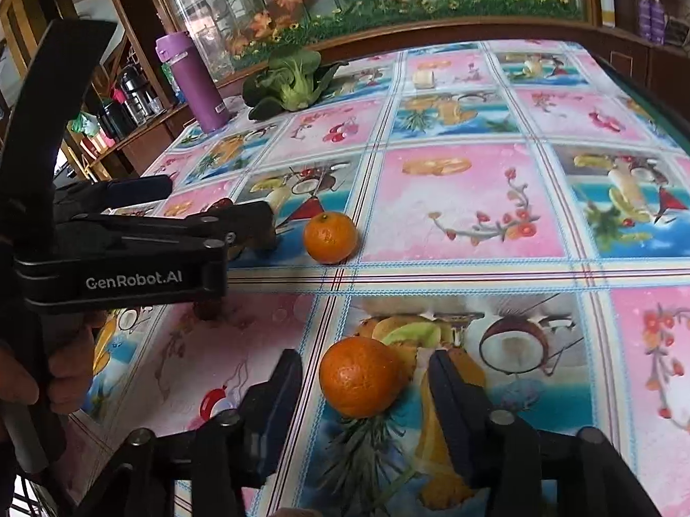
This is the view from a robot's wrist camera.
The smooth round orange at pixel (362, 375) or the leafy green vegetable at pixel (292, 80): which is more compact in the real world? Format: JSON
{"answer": "smooth round orange"}

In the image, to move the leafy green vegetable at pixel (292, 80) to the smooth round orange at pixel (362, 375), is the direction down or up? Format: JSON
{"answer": "down"}

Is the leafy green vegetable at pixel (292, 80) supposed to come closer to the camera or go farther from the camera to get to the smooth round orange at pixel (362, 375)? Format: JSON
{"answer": "closer"}

